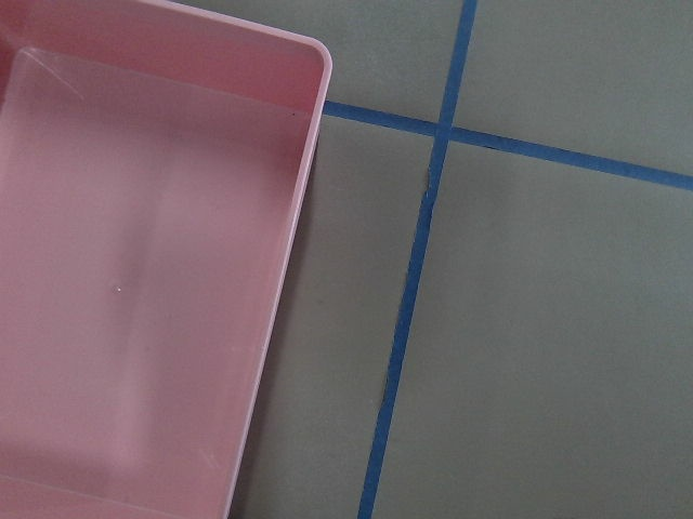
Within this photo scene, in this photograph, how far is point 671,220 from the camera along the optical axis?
369 mm

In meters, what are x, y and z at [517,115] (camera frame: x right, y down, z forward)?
(0.124, -0.105, 0.367)

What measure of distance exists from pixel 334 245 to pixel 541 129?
0.575 ft

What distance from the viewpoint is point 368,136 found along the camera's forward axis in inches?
14.37

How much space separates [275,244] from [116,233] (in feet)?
0.376

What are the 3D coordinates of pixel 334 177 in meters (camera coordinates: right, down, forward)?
(-0.010, -0.058, 0.364)

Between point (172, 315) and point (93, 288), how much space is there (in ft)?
0.196

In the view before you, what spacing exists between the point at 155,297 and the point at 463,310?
0.734ft

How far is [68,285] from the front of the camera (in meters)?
0.360

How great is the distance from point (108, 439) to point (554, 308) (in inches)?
13.27

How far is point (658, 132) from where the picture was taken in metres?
0.369

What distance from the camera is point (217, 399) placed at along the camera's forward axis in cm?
36.1

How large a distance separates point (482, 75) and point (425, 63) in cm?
4.3

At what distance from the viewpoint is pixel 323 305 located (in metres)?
0.364

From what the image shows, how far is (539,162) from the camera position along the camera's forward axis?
1.205 feet

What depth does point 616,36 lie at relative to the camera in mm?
369

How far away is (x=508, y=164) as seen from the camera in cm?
36.7

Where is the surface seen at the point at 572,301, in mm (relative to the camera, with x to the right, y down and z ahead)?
(165, 32, 368)
